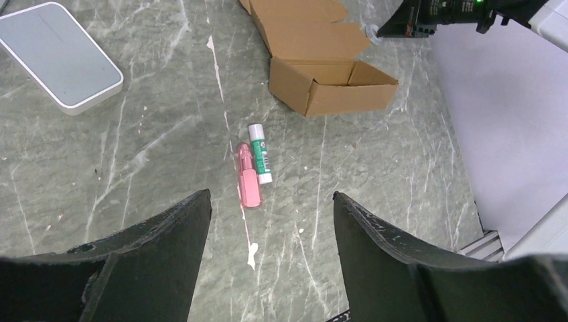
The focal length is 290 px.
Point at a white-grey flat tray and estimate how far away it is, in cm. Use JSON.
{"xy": [60, 54], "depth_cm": 29.1}
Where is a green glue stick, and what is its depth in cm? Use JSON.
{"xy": [260, 153], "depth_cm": 39.3}
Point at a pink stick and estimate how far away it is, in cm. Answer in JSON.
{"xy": [246, 176], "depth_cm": 38.2}
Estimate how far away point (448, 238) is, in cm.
60.8
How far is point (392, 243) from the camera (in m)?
0.08
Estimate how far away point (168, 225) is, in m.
0.10
